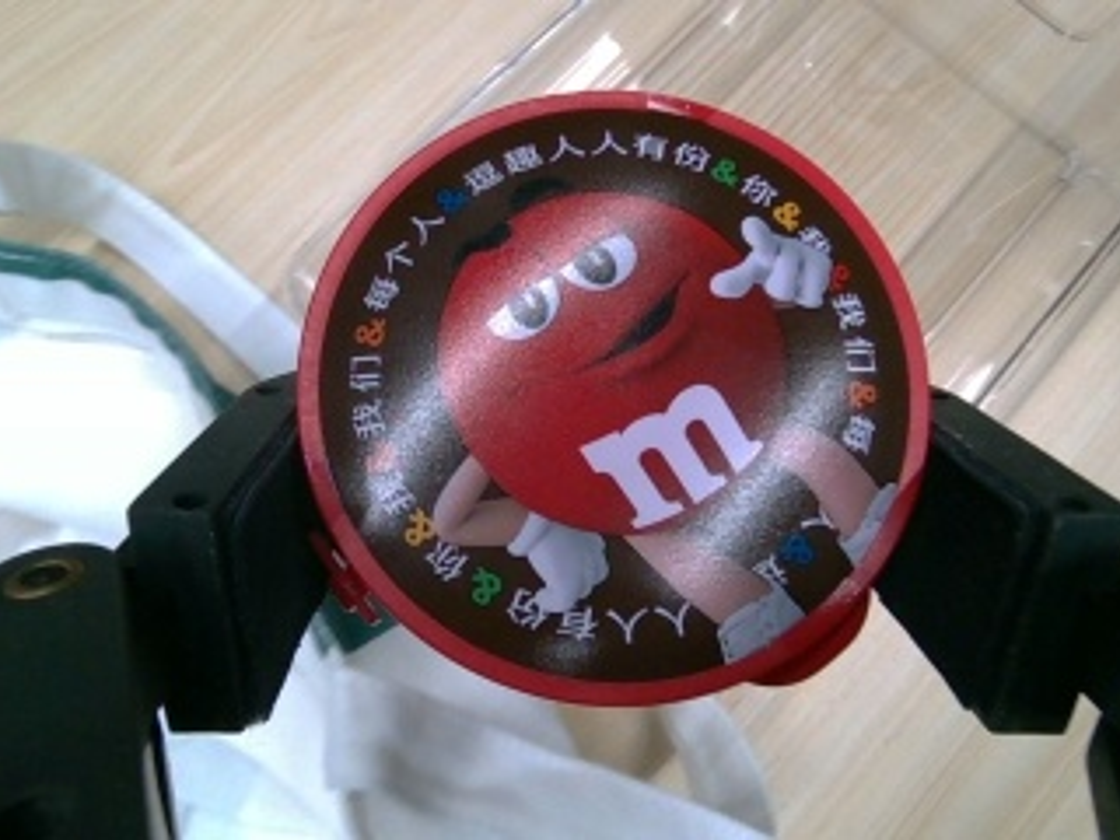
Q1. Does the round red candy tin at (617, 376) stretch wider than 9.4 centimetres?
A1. no

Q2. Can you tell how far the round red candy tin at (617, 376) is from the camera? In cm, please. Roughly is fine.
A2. 8 centimetres

